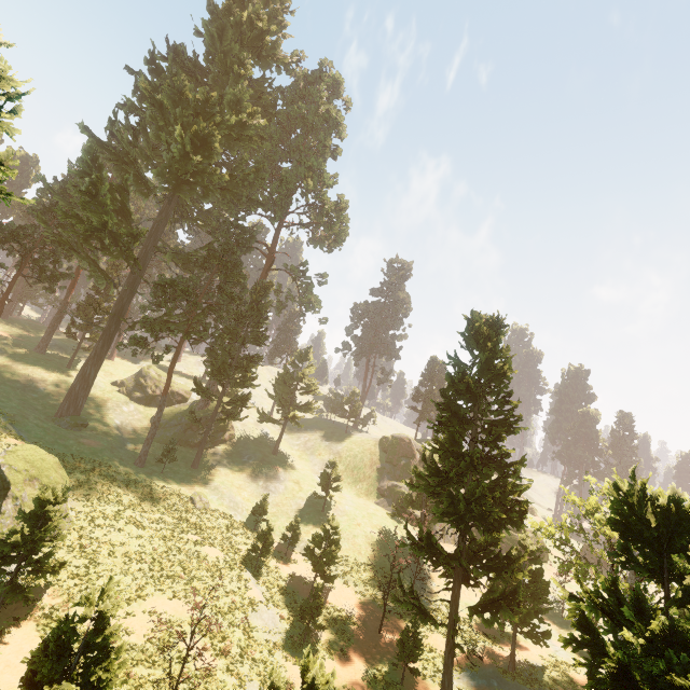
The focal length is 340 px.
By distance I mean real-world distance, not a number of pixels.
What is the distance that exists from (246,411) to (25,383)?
29.5 meters

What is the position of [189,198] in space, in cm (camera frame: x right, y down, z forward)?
(-1888, -1770, 4181)

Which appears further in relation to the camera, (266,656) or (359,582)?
(359,582)

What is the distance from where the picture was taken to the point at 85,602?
1012cm

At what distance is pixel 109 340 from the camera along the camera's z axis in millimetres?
38188

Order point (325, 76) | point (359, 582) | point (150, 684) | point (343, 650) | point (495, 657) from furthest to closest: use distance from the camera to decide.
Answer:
1. point (325, 76)
2. point (359, 582)
3. point (495, 657)
4. point (343, 650)
5. point (150, 684)

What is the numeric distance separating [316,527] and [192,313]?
91.0 feet

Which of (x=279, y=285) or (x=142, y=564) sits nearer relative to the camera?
(x=142, y=564)

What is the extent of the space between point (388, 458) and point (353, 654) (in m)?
31.6

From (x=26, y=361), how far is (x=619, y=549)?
58439mm

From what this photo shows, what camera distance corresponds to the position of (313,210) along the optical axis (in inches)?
2207

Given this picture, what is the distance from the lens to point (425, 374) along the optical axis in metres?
65.6

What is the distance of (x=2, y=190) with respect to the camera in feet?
16.5

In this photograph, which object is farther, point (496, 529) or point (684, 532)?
point (496, 529)

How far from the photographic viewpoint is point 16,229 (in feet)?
119

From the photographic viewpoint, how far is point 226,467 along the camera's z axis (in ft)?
142

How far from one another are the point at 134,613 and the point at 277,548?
1561cm

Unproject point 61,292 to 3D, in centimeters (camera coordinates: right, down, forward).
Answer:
(-6045, -1117, 7369)

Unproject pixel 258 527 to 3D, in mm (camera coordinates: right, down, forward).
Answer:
(-8978, 18903, 35688)

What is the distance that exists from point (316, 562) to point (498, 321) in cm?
2278

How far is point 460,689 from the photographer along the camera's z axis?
21.7m

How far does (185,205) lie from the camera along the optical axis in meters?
46.0

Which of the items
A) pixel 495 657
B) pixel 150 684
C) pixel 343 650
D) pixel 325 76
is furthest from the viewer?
pixel 325 76
